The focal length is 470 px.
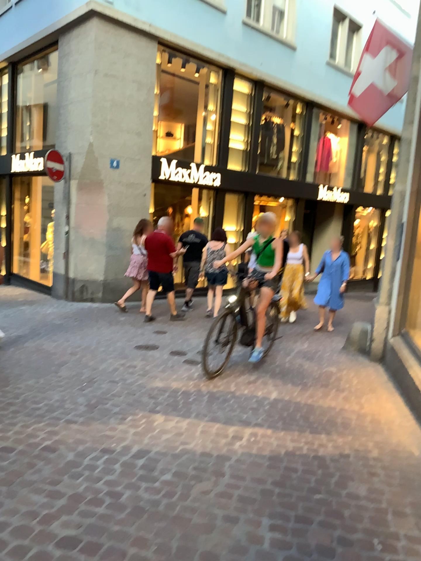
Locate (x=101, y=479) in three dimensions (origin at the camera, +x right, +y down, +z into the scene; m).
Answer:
(-0.59, 1.12, 2.54)

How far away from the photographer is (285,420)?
3674 mm

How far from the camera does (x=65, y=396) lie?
3758 mm

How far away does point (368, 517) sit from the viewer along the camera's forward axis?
2.38m

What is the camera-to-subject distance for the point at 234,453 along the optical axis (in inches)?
118

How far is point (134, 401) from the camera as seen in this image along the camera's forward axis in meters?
3.82

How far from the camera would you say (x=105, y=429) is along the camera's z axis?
10.5ft

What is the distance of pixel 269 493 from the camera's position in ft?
8.35

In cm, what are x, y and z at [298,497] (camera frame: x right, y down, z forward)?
(48, 121, 252)

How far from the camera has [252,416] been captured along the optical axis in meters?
3.71

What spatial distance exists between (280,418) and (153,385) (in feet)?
4.01

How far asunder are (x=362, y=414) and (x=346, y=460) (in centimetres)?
101

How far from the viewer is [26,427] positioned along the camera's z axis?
3.13m

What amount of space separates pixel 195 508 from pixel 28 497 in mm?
828

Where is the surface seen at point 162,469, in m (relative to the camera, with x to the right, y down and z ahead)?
(-0.28, 1.13, 2.72)
